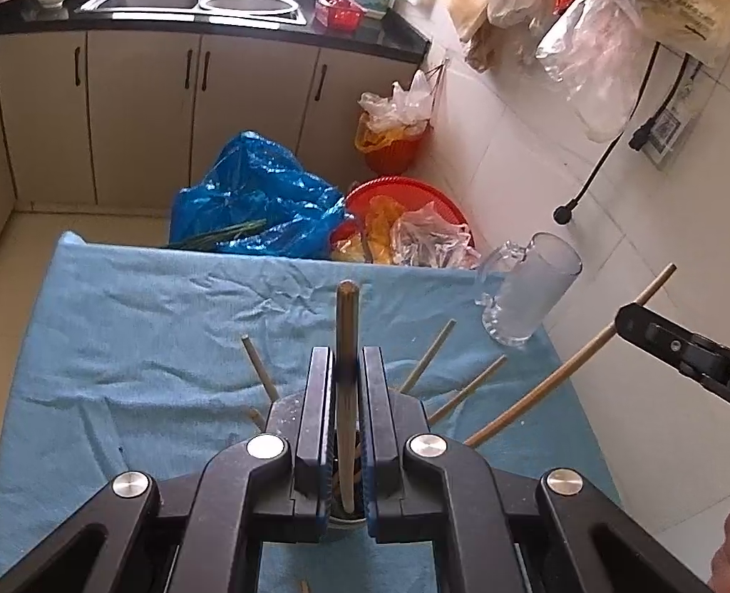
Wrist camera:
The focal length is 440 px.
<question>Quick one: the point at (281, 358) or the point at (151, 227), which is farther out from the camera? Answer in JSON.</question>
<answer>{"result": "point at (151, 227)"}</answer>
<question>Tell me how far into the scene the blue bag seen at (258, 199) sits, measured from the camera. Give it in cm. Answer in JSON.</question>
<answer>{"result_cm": 86.0}</answer>
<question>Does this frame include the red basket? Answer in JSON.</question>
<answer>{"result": true}</answer>
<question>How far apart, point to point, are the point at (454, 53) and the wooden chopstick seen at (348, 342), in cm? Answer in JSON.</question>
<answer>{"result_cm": 122.5}</answer>
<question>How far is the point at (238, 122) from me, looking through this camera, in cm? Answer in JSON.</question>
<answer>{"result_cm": 131.7}</answer>
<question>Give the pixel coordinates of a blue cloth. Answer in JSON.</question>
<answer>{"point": [180, 342]}</answer>
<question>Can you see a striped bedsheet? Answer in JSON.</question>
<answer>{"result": false}</answer>
